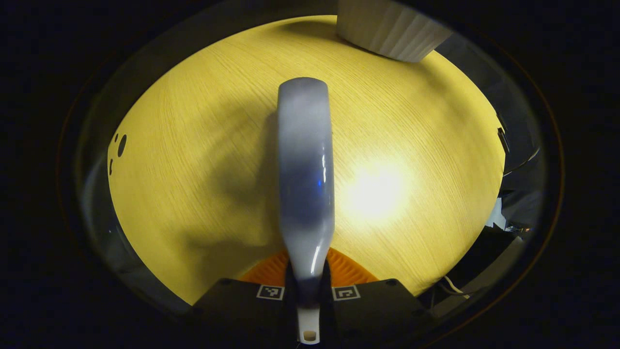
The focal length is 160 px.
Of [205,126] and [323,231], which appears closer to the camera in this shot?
[323,231]

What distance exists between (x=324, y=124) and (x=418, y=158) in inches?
5.21

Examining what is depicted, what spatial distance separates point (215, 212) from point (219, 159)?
0.06 metres

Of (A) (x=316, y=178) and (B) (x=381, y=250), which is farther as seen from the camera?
(B) (x=381, y=250)

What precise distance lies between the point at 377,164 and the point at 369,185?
0.086 ft

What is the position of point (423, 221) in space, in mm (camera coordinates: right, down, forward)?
(144, 62, 149)

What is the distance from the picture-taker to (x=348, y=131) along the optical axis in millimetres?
146

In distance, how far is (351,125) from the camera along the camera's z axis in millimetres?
146

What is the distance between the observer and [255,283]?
64 mm

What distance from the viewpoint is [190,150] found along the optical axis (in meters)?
0.14

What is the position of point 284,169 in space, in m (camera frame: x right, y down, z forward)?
(-0.015, -0.005, 0.089)

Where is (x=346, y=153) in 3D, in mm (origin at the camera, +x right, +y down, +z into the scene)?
(36, -27, 146)

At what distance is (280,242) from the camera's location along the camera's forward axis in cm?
14.4

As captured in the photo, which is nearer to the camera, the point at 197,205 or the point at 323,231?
the point at 323,231

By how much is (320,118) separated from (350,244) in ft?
0.46

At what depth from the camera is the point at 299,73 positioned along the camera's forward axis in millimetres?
142

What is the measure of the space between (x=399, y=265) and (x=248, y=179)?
0.22m

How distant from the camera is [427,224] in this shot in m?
0.15

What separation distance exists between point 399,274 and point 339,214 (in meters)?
0.15

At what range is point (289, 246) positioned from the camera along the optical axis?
3.51 inches

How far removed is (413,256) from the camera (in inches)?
5.84
